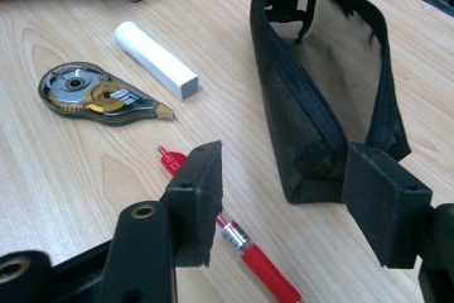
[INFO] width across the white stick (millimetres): 24
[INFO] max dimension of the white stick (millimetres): 91
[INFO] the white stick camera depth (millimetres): 227
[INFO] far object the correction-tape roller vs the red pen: correction-tape roller
